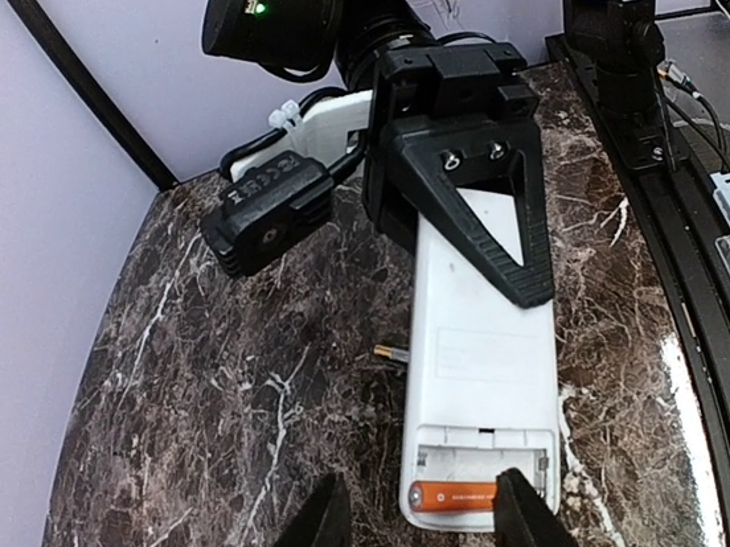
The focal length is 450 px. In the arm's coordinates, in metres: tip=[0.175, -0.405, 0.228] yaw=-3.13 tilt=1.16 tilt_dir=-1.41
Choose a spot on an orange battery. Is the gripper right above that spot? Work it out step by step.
Orange battery: at (427, 496)
Going straight down, the gripper lands at: (470, 512)
Error right in the picture ≈ -0.011 m
Error up in the picture ≈ 0.005 m
Picture right, in the arm's axes = (cos(yaw), sin(yaw)) = (cos(-3.13), sin(-3.13)) = (-1.000, -0.012)
Picture up, in the arm's axes = (-sin(yaw), cos(yaw)) = (0.012, -1.000)
Move = error right * picture right + error up * picture up = -0.011 * (-1.000, -0.012) + 0.005 * (0.012, -1.000) = (0.011, -0.005) m
Goal = tip + move = (0.175, -0.405) + (0.011, -0.005) = (0.186, -0.410) m
Length of the move = sqrt(0.011^2 + (-0.005)^2) = 0.012 m
Lined up (within 0.02 m)? 0.012 < 0.02, so yes
